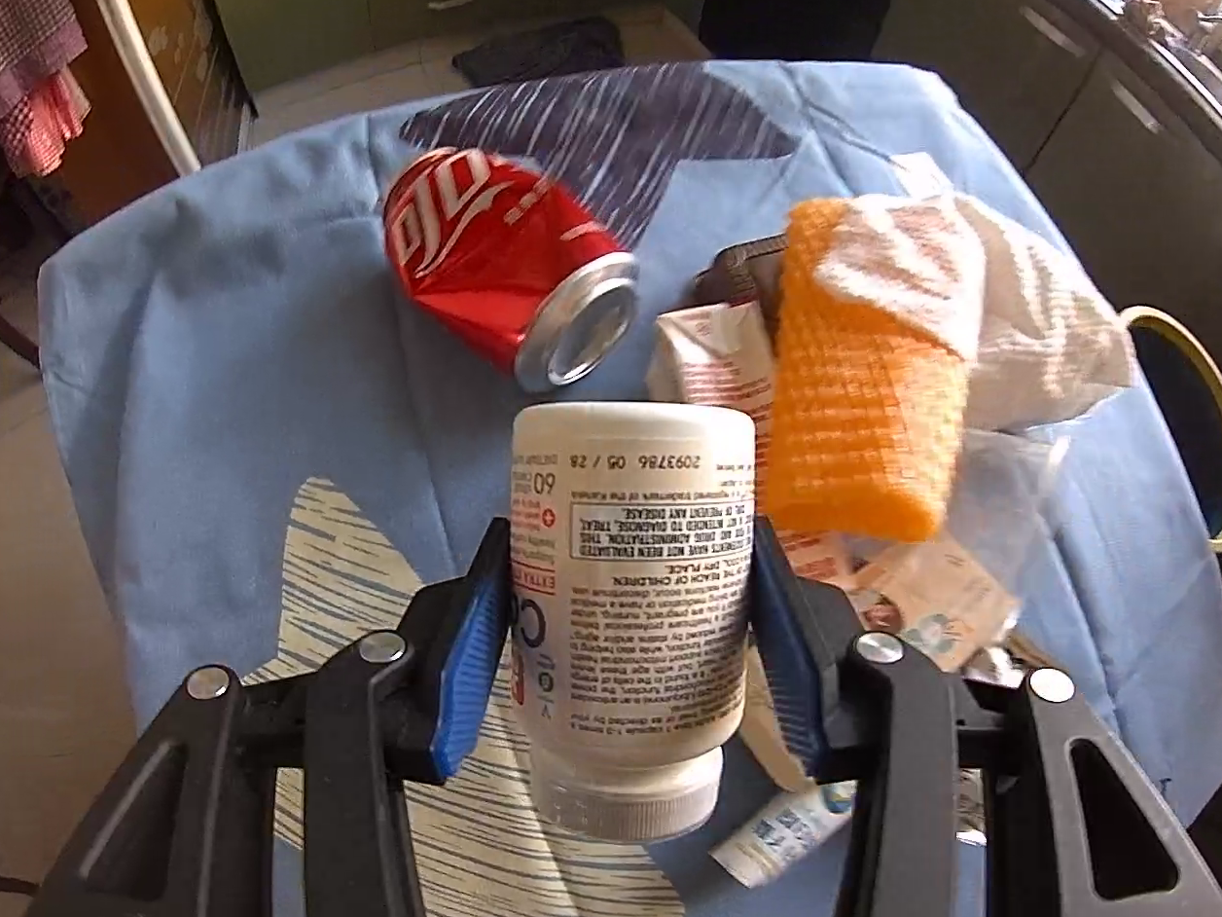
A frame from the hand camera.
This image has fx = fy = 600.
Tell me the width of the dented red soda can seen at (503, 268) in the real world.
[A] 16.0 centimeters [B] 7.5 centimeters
[B]
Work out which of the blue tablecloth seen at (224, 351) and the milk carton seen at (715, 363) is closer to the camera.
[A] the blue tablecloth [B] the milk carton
[B]
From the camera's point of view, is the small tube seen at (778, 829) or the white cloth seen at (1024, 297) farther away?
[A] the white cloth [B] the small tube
[A]
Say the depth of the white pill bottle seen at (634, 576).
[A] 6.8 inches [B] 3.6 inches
[B]
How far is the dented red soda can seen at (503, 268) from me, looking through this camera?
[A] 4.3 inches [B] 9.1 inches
[B]
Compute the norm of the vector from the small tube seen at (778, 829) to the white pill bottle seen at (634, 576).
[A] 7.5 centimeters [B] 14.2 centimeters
[B]
